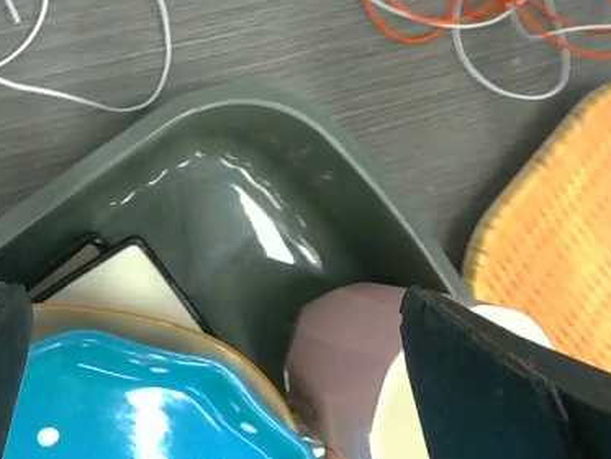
(1) From the camera's point of view, which is nearer: the spot at (100, 287) or the spot at (315, 194)? Answer in a sentence.
Solution: It's the spot at (100, 287).
(2) Does the spot at (380, 86) appear deeper in the image than the spot at (9, 153)? Write 1 for yes and 0 for no.
Solution: 1
(3) Camera-to-tray near (213, 223) range? Answer in a sentence.
Solution: It's roughly 30.3 cm from the lens.
(4) Let me know the depth of the spot at (374, 259). Tell me briefly.
Solution: Estimated at 31.1 cm.
(5) Let me know the depth of the spot at (416, 223). Tell me briefly.
Solution: Estimated at 28.2 cm.
(6) What's the camera's distance to the spot at (533, 371)? Answer in a sentence.
Solution: That's 9.8 cm.
(7) what is distance between the tray near (213, 223) and the spot at (315, 194)
Tell me briefly.
Solution: About 5.0 cm apart.
